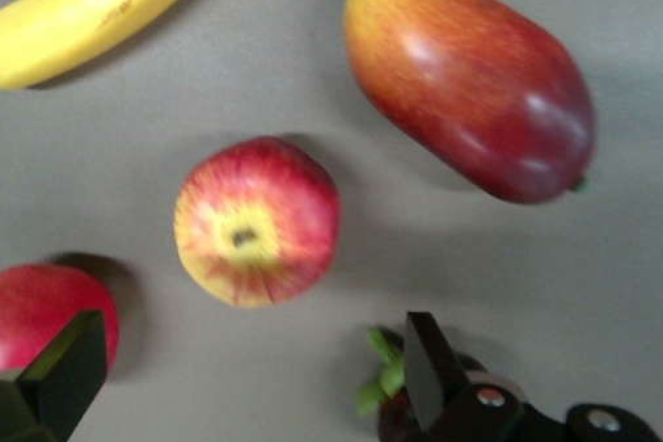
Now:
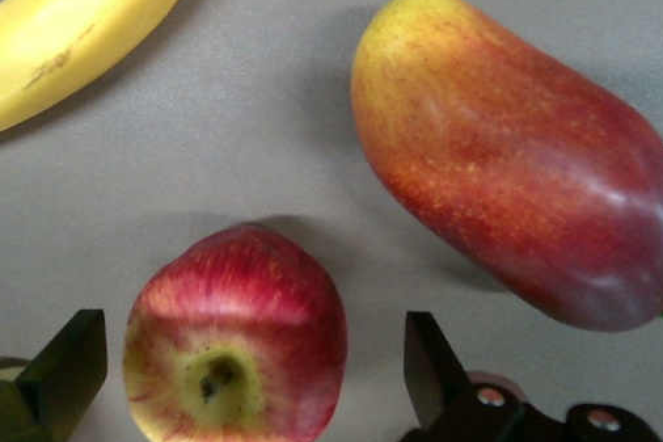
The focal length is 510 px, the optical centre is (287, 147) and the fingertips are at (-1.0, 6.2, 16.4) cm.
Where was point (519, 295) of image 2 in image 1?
[468, 177]
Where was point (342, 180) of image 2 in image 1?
[338, 103]
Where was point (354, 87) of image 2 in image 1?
[345, 23]
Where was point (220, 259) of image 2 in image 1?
[246, 148]
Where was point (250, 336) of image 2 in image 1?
[268, 199]
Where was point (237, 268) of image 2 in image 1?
[258, 153]
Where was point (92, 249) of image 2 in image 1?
[142, 163]
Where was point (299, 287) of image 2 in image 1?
[304, 169]
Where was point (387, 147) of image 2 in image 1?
[368, 65]
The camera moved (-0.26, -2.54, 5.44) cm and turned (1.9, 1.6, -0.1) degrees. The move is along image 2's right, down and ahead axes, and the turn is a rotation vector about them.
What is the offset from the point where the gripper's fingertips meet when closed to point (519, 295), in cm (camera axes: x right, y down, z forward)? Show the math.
Same point in image 1: (468, 177)
Lens distortion: small
With the camera's turn undone = (468, 177) rotated by (-1.9, -1.6, 0.1) degrees = (452, 194)
Parallax in y = 194 − 295 = -101 px
Pixels from centre = 194 − 147 = 47 px
Depth = (focal length × move down − pixels from centre × move ahead) ÷ parallax = (510 × (-2.54) − 47 × 5.44) ÷ (-101) = (-1295.4 − 255.68) ÷ (-101) = -1551.08 ÷ (-101) = 15.4 cm
Right of the camera = (x − centre x) × depth ÷ focal length = (519 − 287) × 15.4 ÷ 510 = 7.0 cm
Down from the camera = (y − centre y) × depth ÷ focal length = (295 − 147) × 15.4 ÷ 510 = 4.5 cm
Offset = (right, down, depth) − fingertips = (7.0, 4.5, 15.4) − (-1.0, 6.2, 16.4) = (8.0, -1.7, -1.0) cm
If I closed now, would that point be between the fingertips? no
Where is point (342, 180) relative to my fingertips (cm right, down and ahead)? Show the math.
Same point in image 1: (338, 103)
Lens distortion: small
With the camera's turn undone = (338, 103) rotated by (-1.9, -1.6, 0.1) degrees = (324, 120)
Parallax in y = 120 − 180 = -60 px
Pixels from centre = 120 − 147 = -27 px
Depth = (focal length × move down − pixels from centre × move ahead) ÷ parallax = (510 × (-2.54) − (-27) × 5.44) ÷ (-60) = (-1295.4 − (-146.88)) ÷ (-60) = -1148.52 ÷ (-60) = 19.1 cm
Right of the camera = (x − centre x) × depth ÷ focal length = (342 − 287) × 19.1 ÷ 510 = 2.1 cm
Down from the camera = (y − centre y) × depth ÷ focal length = (180 − 147) × 19.1 ÷ 510 = 1.2 cm
Offset = (right, down, depth) − fingertips = (2.1, 1.2, 19.1) − (-1.0, 6.2, 16.4) = (3.1, -5.0, 2.7) cm
If I closed now, would that point be between the fingertips? no
